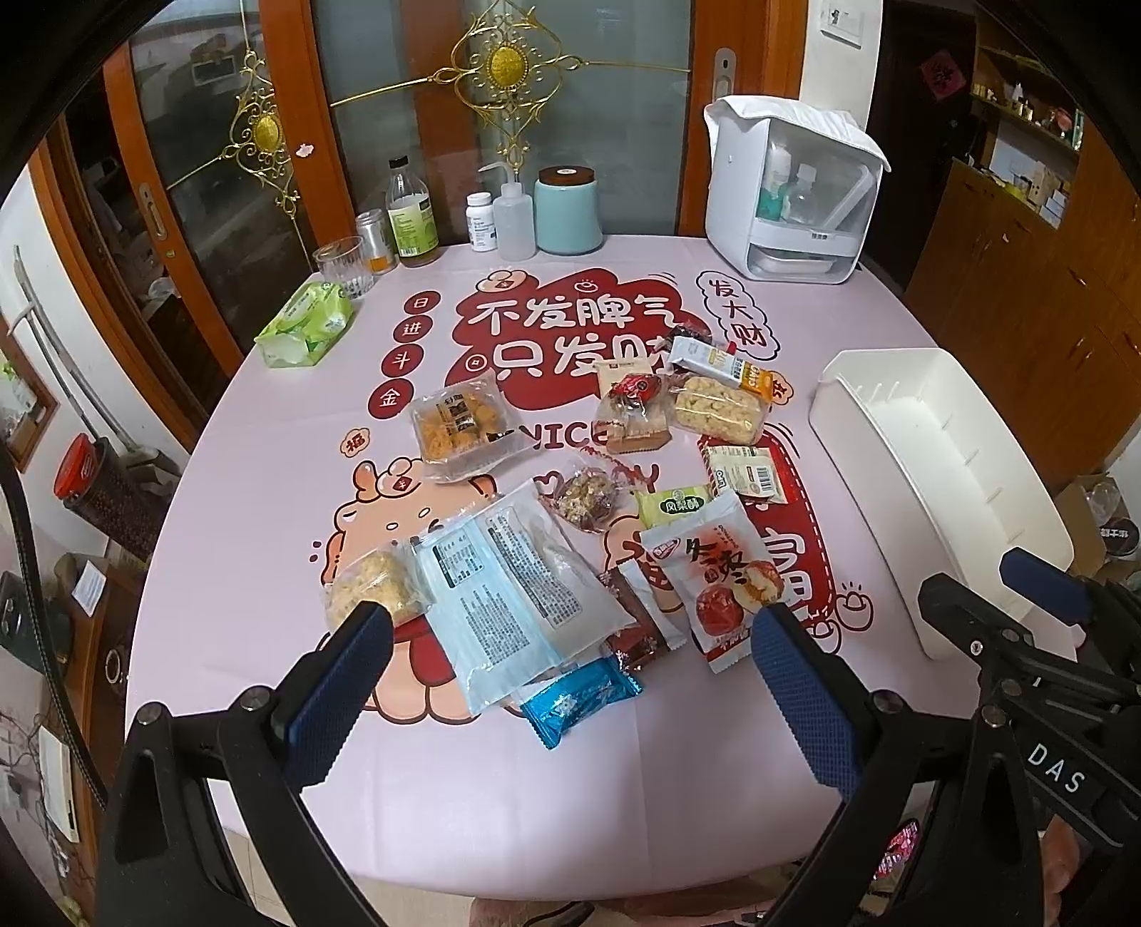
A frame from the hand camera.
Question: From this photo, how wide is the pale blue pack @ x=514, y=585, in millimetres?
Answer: 122 millimetres

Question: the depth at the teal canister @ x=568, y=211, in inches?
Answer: 22.1 inches

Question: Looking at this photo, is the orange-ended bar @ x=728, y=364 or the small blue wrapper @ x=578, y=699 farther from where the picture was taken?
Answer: the orange-ended bar

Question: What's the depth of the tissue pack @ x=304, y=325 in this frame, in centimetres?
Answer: 49.3 centimetres

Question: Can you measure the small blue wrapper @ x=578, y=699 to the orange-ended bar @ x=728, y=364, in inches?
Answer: 14.0 inches

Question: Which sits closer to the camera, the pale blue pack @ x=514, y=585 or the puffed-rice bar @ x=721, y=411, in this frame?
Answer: the pale blue pack

